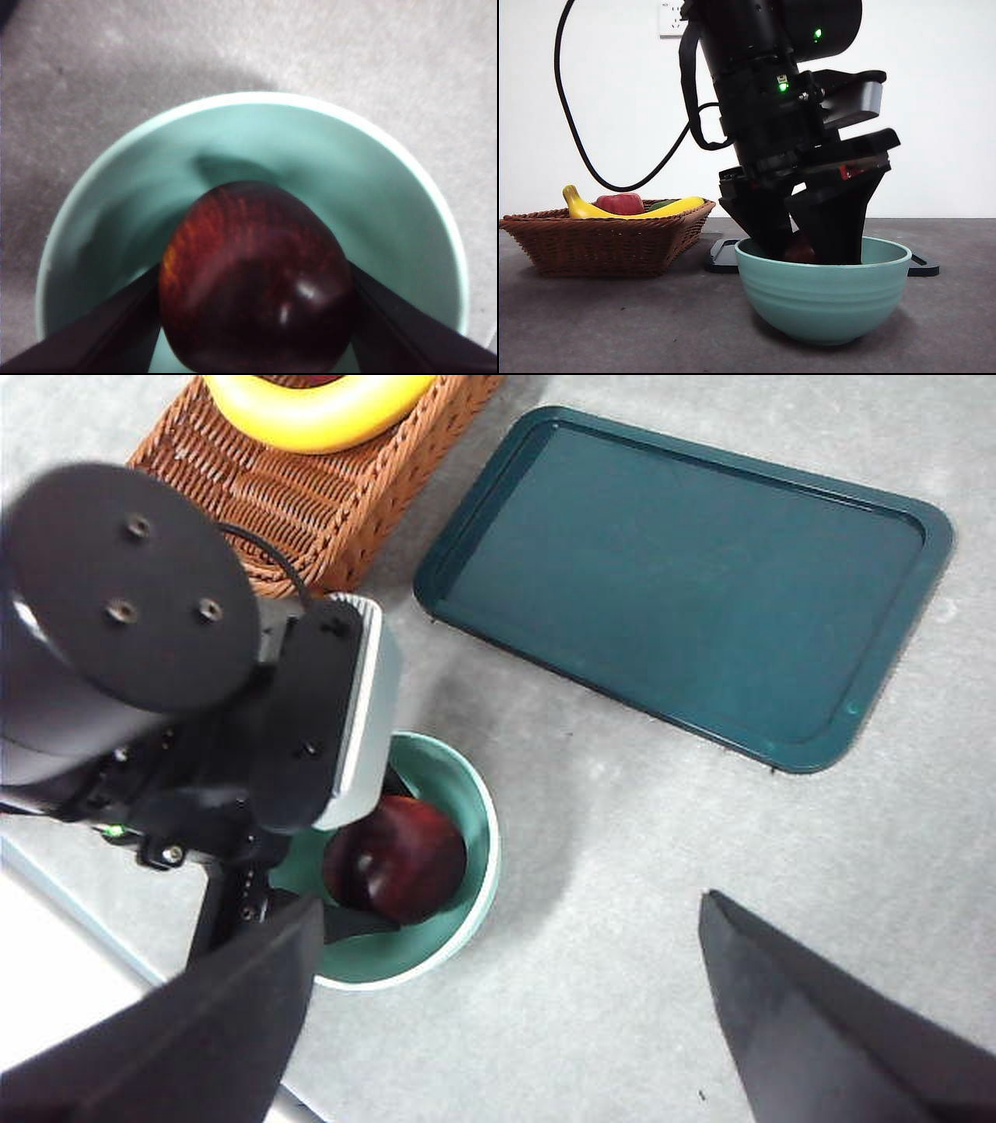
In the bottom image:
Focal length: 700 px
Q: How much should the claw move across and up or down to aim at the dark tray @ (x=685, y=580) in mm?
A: right by 97, up by 18
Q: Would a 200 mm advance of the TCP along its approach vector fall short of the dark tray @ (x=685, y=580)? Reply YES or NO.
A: YES
